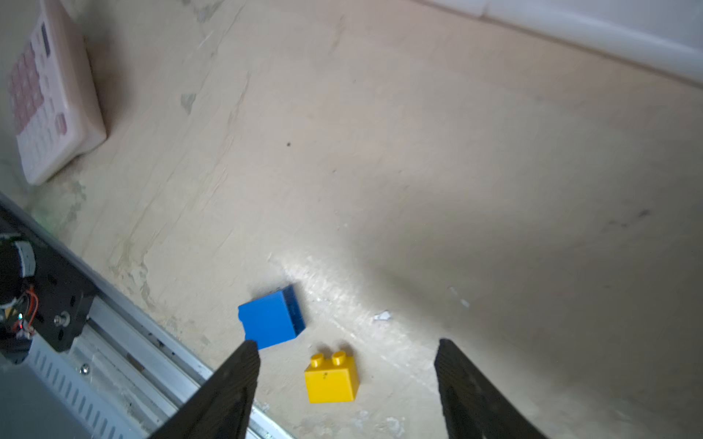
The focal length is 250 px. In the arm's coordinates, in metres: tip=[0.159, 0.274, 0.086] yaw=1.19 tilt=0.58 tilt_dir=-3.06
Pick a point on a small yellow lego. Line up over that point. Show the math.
Small yellow lego: pixel (330, 375)
Going straight down, the gripper lands at: (376, 301)
Offset right in the picture: about -0.027 m
Offset up in the picture: about -0.042 m
Picture right, in the arm's axes = (cos(yaw), sin(yaw)) = (cos(1.19), sin(1.19)) = (0.372, 0.928)
Picture up, in the arm's axes = (-sin(yaw), cos(yaw)) = (-0.928, 0.372)
Move = offset right * picture right + offset up * picture up = -0.027 * (0.372, 0.928) + (-0.042) * (-0.928, 0.372) = (0.029, -0.041) m
New position = tip + move = (0.159, 0.274) + (0.029, -0.041) = (0.188, 0.233) m
Length of the move = sqrt(0.029^2 + (-0.041)^2) = 0.050 m
Already lined up (within 0.02 m)? 0.050 >= 0.02, so no
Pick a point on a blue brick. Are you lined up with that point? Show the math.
Blue brick: pixel (269, 317)
Going straight down, the gripper lands at: (376, 301)
Offset right in the picture: about -0.072 m
Offset up in the picture: about -0.012 m
Picture right, in the arm's axes = (cos(yaw), sin(yaw)) = (cos(1.19), sin(1.19)) = (0.372, 0.928)
Picture up, in the arm's axes = (-sin(yaw), cos(yaw)) = (-0.928, 0.372)
Move = offset right * picture right + offset up * picture up = -0.072 * (0.372, 0.928) + (-0.012) * (-0.928, 0.372) = (-0.016, -0.071) m
New position = tip + move = (0.159, 0.274) + (-0.016, -0.071) = (0.143, 0.203) m
Length of the move = sqrt((-0.016)^2 + (-0.071)^2) = 0.073 m
Lined up (within 0.02 m)? 0.073 >= 0.02, so no
